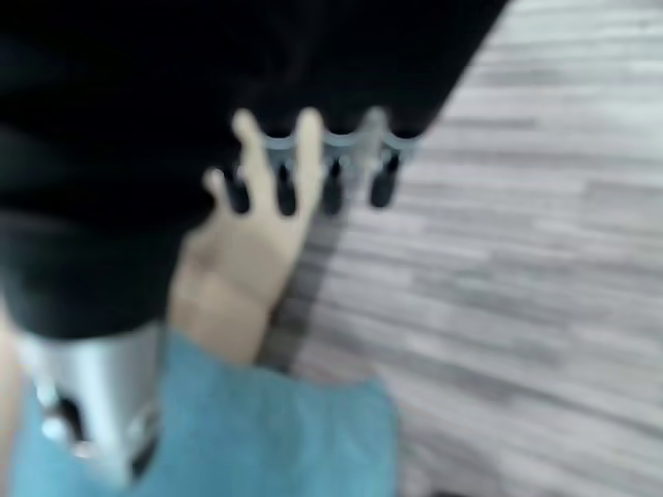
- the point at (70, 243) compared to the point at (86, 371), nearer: the point at (70, 243)
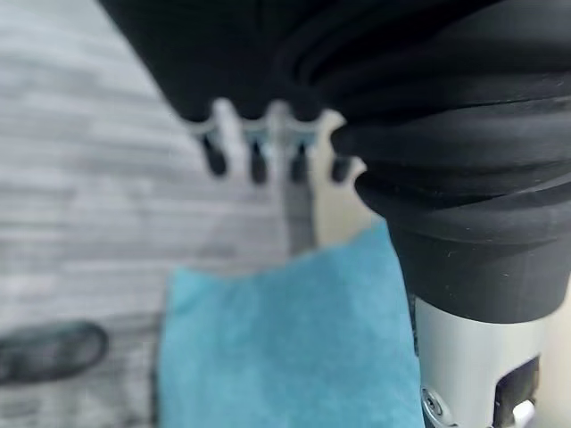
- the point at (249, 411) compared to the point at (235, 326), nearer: the point at (249, 411)
